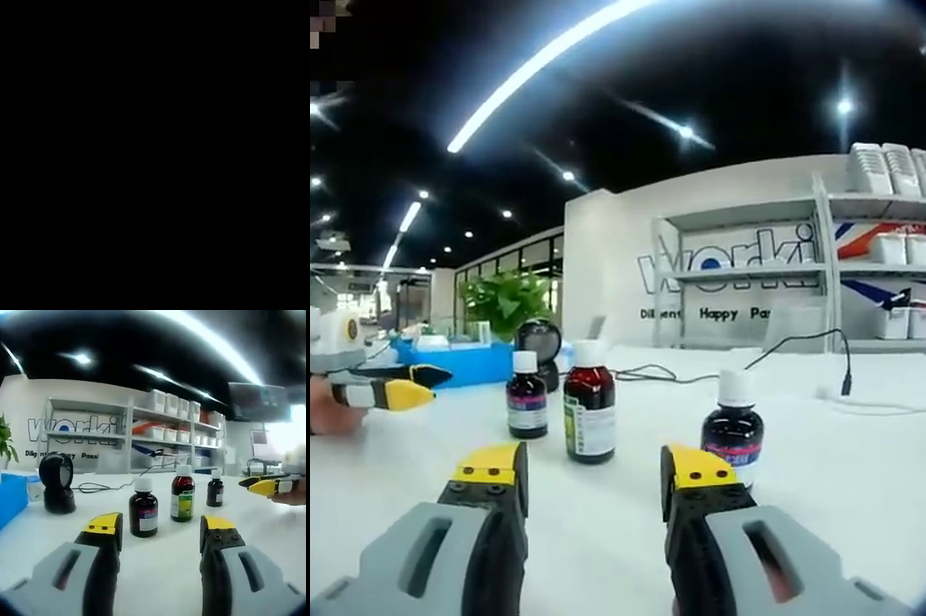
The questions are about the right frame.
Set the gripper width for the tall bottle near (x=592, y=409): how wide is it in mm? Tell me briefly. Probably around 46 mm.
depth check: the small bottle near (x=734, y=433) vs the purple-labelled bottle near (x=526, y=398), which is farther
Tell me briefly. Looks like the purple-labelled bottle.
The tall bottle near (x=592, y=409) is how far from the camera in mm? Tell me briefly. About 226 mm.
